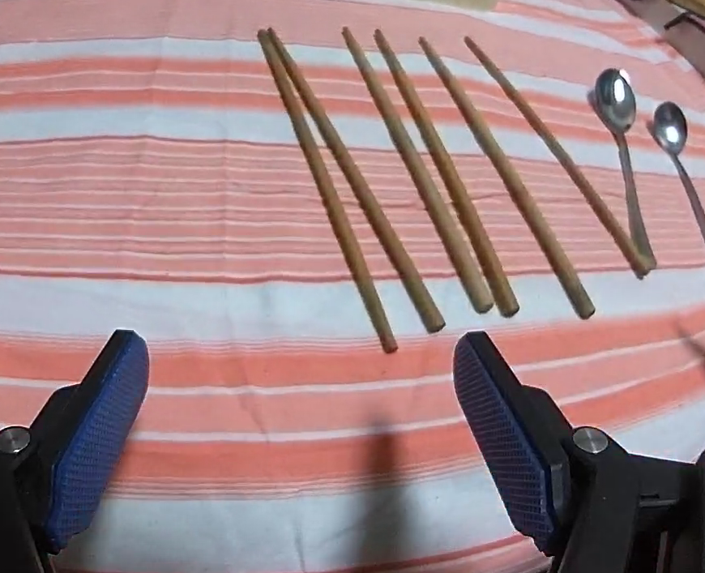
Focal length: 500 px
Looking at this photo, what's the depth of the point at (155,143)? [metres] 0.214
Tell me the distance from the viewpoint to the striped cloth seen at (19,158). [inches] 7.5
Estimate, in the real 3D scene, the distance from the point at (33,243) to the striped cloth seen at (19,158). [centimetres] 5.6
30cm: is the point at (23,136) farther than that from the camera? No
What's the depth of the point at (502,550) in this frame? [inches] 5.6
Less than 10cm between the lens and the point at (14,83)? No
